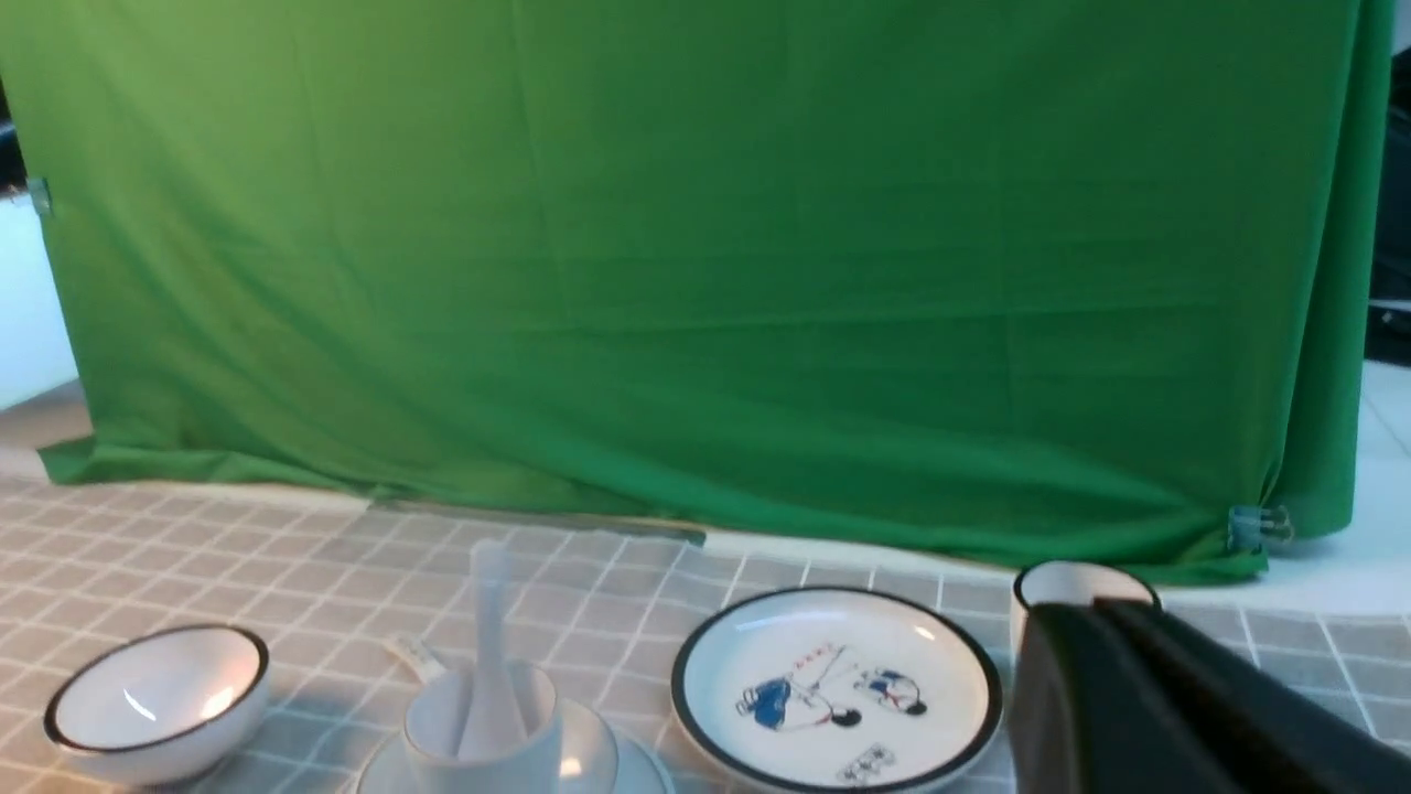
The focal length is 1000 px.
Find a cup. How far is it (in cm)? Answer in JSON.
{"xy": [423, 729], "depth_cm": 47.6}
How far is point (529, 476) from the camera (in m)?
0.821
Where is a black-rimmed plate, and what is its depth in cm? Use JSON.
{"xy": [835, 687], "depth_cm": 60.4}
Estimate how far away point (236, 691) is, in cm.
57.4
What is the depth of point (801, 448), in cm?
75.4
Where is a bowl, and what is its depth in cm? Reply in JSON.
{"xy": [154, 709], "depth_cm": 57.1}
